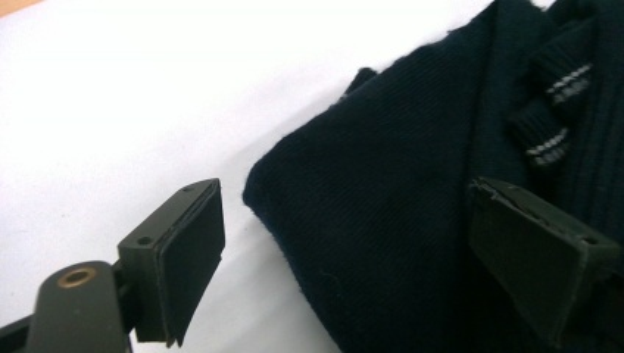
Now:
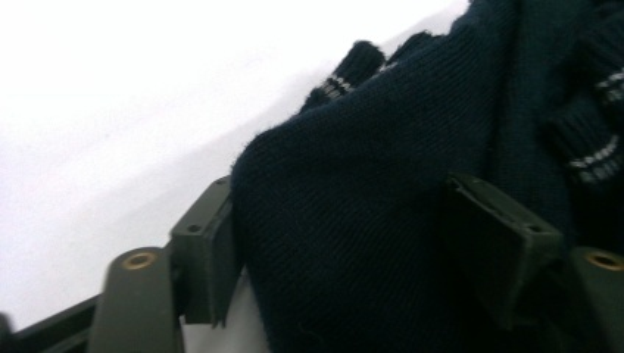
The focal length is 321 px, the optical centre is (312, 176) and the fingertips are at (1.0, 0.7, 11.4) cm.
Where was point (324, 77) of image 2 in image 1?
[338, 96]
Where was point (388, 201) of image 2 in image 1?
[391, 183]
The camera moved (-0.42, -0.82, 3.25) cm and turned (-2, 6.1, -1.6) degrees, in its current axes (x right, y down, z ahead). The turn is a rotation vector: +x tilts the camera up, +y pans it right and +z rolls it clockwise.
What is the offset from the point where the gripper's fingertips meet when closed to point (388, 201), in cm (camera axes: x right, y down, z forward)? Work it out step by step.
In image 1: (391, 183)
Lens distortion: small
With the camera's turn undone = (391, 183) rotated by (2, -6.1, 1.6) degrees = (355, 173)
Parallax in x = 355 - 388 = -33 px
Pixels from centre = 355 - 312 = 43 px
Depth = (focal length * move right - pixels from centre * move ahead) / parallax = (321 * (-0.42) - 43 * 3.25) / (-33) = (-134.82 - 139.75) / (-33) = -274.57 / (-33) = 8.3 cm
Right of the camera = (x - centre x) * depth / focal length = (388 - 312) * 8.3 / 321 = 2.0 cm
Down from the camera = (y - centre y) * depth / focal length = (201 - 176) * 8.3 / 321 = 0.6 cm
Offset = (right, down, depth) - fingertips = (2.0, 0.6, 8.3) - (1.0, 0.7, 11.4) = (1.0, -0.1, -3.1) cm
Between the fingers? maybe
